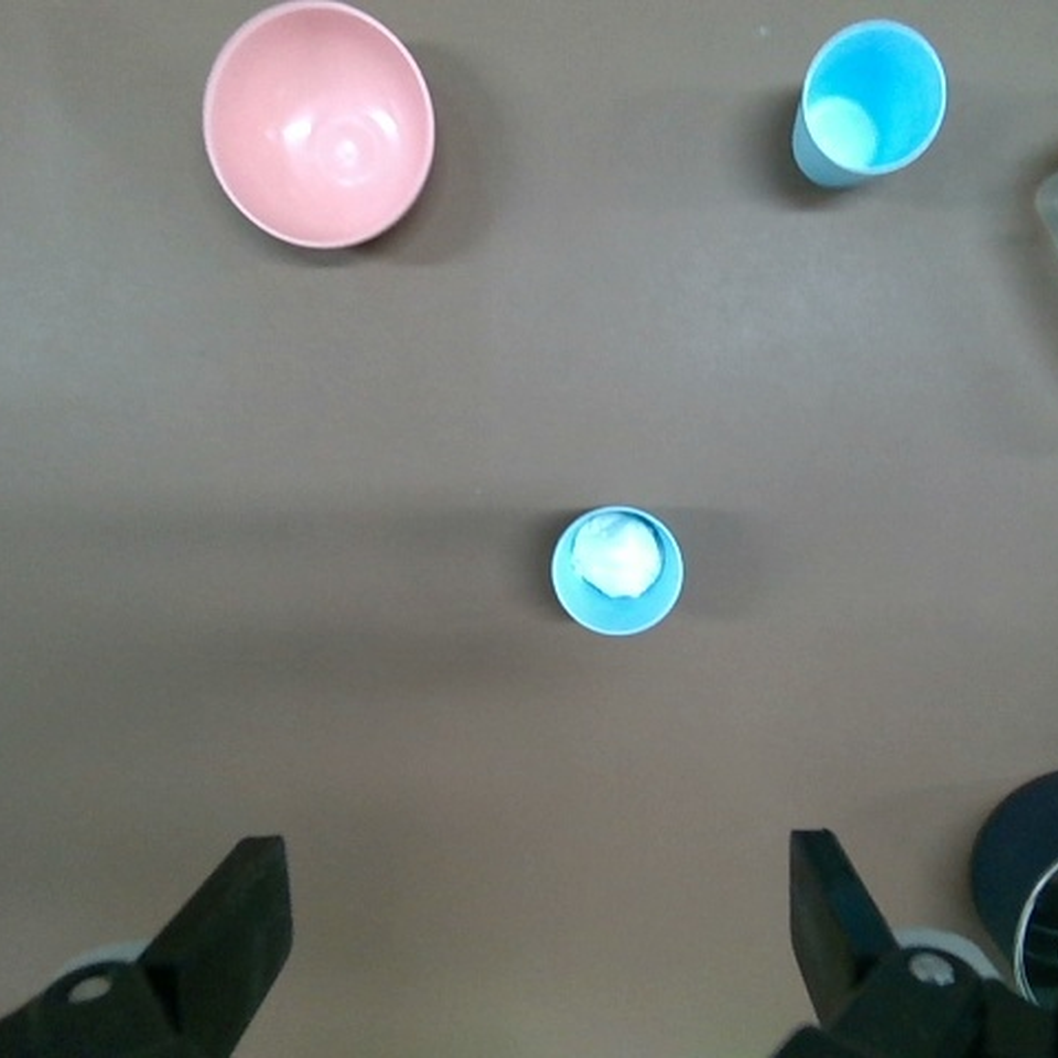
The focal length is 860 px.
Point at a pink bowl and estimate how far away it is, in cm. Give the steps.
Pixel: (316, 115)
Edges: (203, 123), (433, 123)
Apparent size = 433 - 203 = 230 px
Physical size ≈ 13.3 cm
Depth = focal length * physical size / apparent size = 860 * 13.3 / 230 = 49.7 cm
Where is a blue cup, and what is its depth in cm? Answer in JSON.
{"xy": [869, 120], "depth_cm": 52.4}
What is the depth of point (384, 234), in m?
0.55
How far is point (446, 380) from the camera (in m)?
0.56
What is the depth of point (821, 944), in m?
0.13
